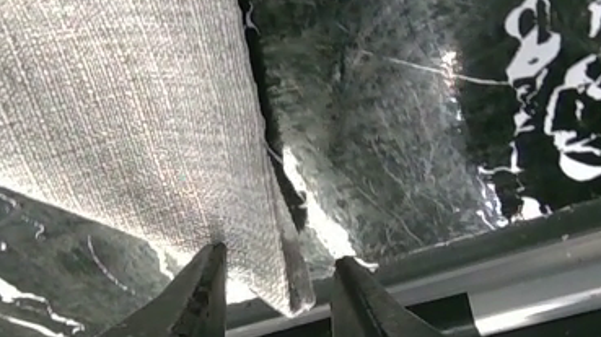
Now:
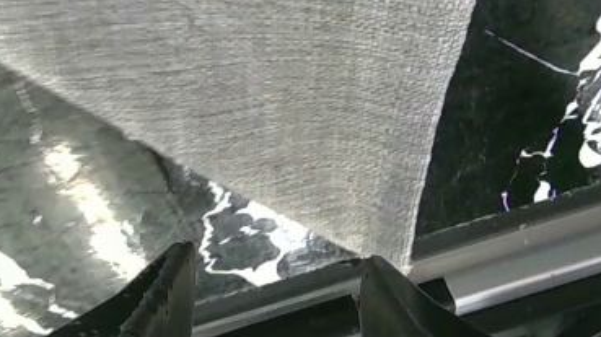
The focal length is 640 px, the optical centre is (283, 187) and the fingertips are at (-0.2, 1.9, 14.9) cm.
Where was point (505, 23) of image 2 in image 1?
[382, 41]
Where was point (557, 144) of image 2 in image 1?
[523, 157]
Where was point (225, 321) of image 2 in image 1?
[252, 327]
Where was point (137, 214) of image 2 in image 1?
[86, 239]
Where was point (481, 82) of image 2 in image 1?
[384, 102]
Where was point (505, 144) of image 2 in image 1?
[452, 161]
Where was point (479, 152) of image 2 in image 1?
[422, 171]
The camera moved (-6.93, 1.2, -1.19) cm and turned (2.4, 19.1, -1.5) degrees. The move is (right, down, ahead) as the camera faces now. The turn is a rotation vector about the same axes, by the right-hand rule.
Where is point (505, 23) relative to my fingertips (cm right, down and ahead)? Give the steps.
Same point in image 1: (382, 41)
Lens distortion: small
Corrected for the turn = (382, 41) rotated by (-2.4, -19.1, 1.5) degrees = (170, 69)
Parallax in x = 170 - 505 = -335 px
Pixels from centre = 170 - 283 = -113 px
Depth = (focal length · move right - pixels from centre · move ahead) / parallax = (640 · (-6.93) - (-113) · (-1.19)) / (-335) = (-4435.2 - 134.47) / (-335) = -4569.67 / (-335) = 13.6 cm
Right of the camera = (x - centre x) · depth / focal length = (505 - 283) · 13.6 / 640 = 4.7 cm
Down from the camera = (y - centre y) · depth / focal length = (23 - 187) · 13.6 / 640 = -3.5 cm
From the fingertips = (right, down, depth) - fingertips = (4.7, -3.5, 13.6) - (-0.2, 1.9, 14.9) = (4.9, -5.4, -1.3) cm
Is that point where the fingertips would close? no
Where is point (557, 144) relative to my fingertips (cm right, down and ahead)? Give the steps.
Same point in image 1: (523, 157)
Lens distortion: small
Corrected for the turn = (523, 157) rotated by (-2.4, -19.1, 1.5) degrees = (299, 188)
Parallax in x = 299 - 557 = -258 px
Pixels from centre = 299 - 283 = 16 px
Depth = (focal length · move right - pixels from centre · move ahead) / parallax = (640 · (-6.93) - 16 · (-1.19)) / (-258) = (-4435.2 - (-19.04)) / (-258) = -4416.16 / (-258) = 17.1 cm
Right of the camera = (x - centre x) · depth / focal length = (557 - 283) · 17.1 / 640 = 7.3 cm
Down from the camera = (y - centre y) · depth / focal length = (144 - 187) · 17.1 / 640 = -1.1 cm
From the fingertips = (right, down, depth) - fingertips = (7.3, -1.1, 17.1) - (-0.2, 1.9, 14.9) = (7.5, -3.0, 2.2) cm
Is that point where the fingertips would close? no
